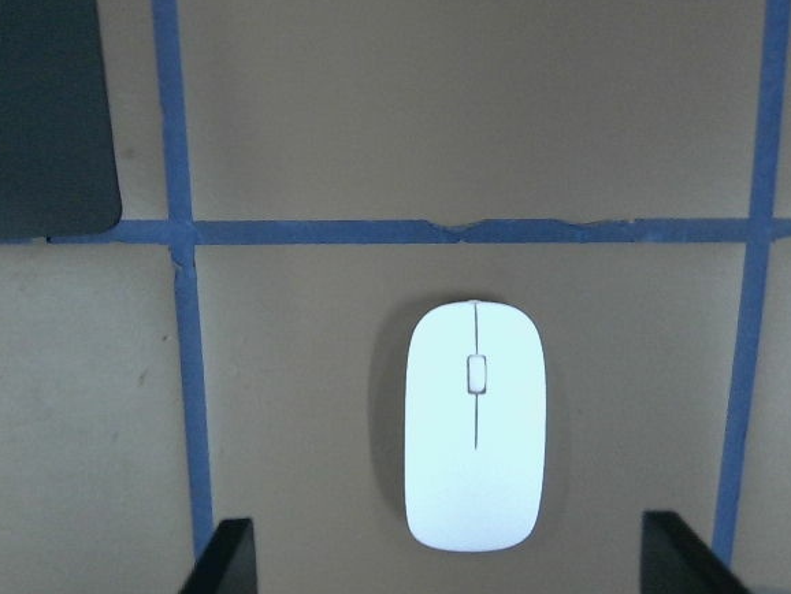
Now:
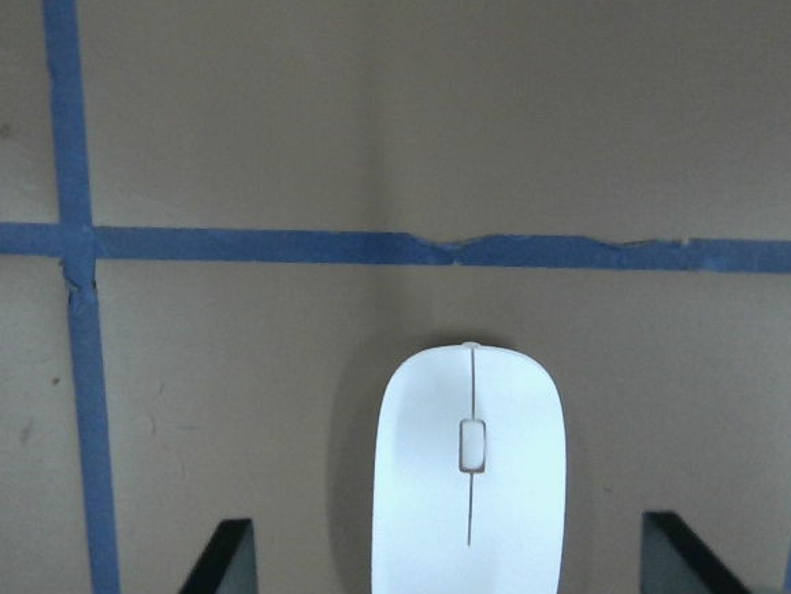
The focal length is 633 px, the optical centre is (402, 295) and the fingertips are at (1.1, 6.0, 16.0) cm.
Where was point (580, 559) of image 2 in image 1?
[561, 466]
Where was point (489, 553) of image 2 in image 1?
[490, 455]
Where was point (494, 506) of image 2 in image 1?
[494, 420]
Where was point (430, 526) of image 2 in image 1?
[447, 436]
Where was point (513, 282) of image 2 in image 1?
[504, 255]
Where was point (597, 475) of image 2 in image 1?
[571, 400]
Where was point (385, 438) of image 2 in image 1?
[412, 371]
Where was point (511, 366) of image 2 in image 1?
[504, 316]
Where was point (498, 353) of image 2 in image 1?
[494, 307]
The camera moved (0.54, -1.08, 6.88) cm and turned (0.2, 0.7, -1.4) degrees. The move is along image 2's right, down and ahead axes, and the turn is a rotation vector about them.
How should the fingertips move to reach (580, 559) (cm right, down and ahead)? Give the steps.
Same point in image 1: (561, 466)
Lens distortion: small
With the camera's turn undone = (561, 466) rotated by (-0.2, -0.7, 1.4) degrees = (549, 472)
Disparity in y = 472 - 559 = -87 px
Pixels from centre = 472 - 295 = 177 px
Depth = (focal length × move down - pixels from centre × move ahead) / disparity = (633 × (-1.08) - 177 × 6.88) / (-87) = (-683.64 - 1217.76) / (-87) = -1901.4 / (-87) = 21.9 cm
Right of the camera = (x - centre x) × depth / focal length = (580 - 402) × 21.9 / 633 = 6.2 cm
Down from the camera = (y - centre y) × depth / focal length = (559 - 295) × 21.9 / 633 = 9.1 cm
From the fingertips = (right, down, depth) - fingertips = (6.2, 9.1, 21.9) - (1.1, 6.0, 16.0) = (5.1, 3.1, 5.9) cm
Between the fingers? no
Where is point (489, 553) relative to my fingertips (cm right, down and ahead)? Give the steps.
Same point in image 1: (490, 455)
Lens distortion: small
With the camera's turn undone = (490, 455) rotated by (-0.2, -0.7, 1.4) degrees = (478, 459)
Disparity in y = 459 - 553 = -94 px
Pixels from centre = 459 - 295 = 164 px
Depth = (focal length × move down - pixels from centre × move ahead) / disparity = (633 × (-1.08) - 164 × 6.88) / (-94) = (-683.64 - 1128.32) / (-94) = -1811.96 / (-94) = 19.3 cm
Right of the camera = (x - centre x) × depth / focal length = (489 - 402) × 19.3 / 633 = 2.7 cm
Down from the camera = (y - centre y) × depth / focal length = (553 - 295) × 19.3 / 633 = 7.9 cm
From the fingertips = (right, down, depth) - fingertips = (2.7, 7.9, 19.3) - (1.1, 6.0, 16.0) = (1.6, 1.9, 3.3) cm
Between the fingers? no
